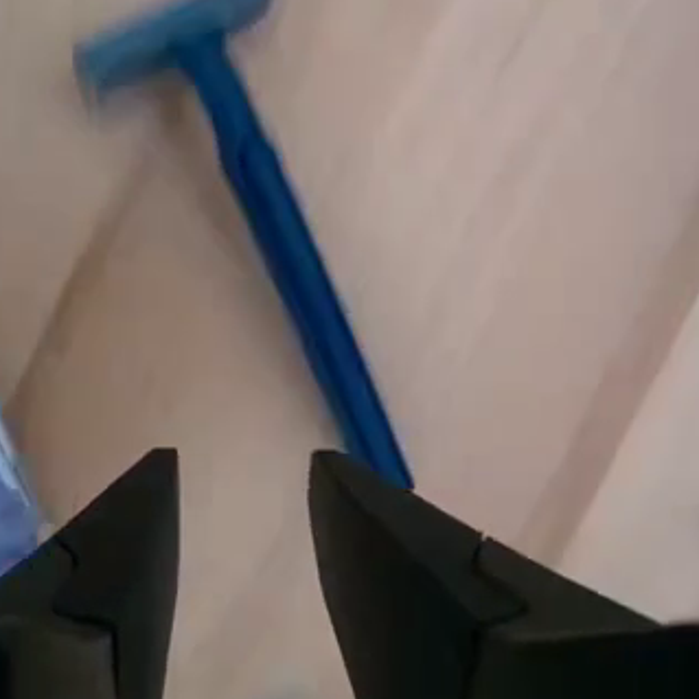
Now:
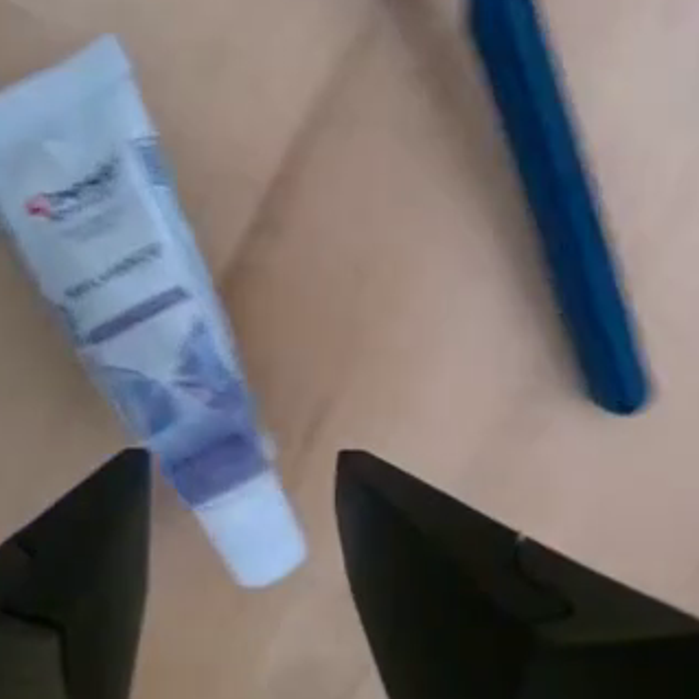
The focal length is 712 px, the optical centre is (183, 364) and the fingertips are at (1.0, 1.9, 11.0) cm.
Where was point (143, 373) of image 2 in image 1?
out of view
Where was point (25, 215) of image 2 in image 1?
out of view
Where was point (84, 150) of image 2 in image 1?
out of view
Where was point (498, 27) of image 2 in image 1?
[246, 179]
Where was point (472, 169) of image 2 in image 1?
[248, 294]
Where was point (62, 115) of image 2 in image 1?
out of view
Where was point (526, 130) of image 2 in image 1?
[283, 271]
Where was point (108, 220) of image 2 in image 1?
out of view
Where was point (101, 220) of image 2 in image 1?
out of view
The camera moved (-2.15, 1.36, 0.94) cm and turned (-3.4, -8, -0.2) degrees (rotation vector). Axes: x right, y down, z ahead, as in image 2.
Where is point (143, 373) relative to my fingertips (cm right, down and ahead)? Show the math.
Match in image 1: out of view, so can't triangulate
Depth by eye ≈ 11.9 cm
Right of the camera = (x − centre x) × depth / focal length = (143 − 183) × 11.9 / 712 = -0.7 cm
Down from the camera = (y − centre y) × depth / focal length = (373 − 364) × 11.9 / 712 = 0.2 cm
From the fingertips = (right, down, depth) − fingertips = (-0.7, 0.2, 11.9) − (1.0, 1.9, 11.0) = (-1.7, -1.7, 0.9) cm
Between the fingers? maybe
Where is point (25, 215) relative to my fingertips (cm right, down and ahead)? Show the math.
Match in image 1: out of view, so can't triangulate
Depth by eye ≈ 12.0 cm
Right of the camera = (x − centre x) × depth / focal length = (25 − 183) × 12.0 / 712 = -2.7 cm
Down from the camera = (y − centre y) × depth / focal length = (215 − 364) × 12.0 / 712 = -2.5 cm
From the fingertips = (right, down, depth) − fingertips = (-2.7, -2.5, 12.0) − (1.0, 1.9, 11.0) = (-3.7, -4.4, 1.0) cm
Between the fingers? no
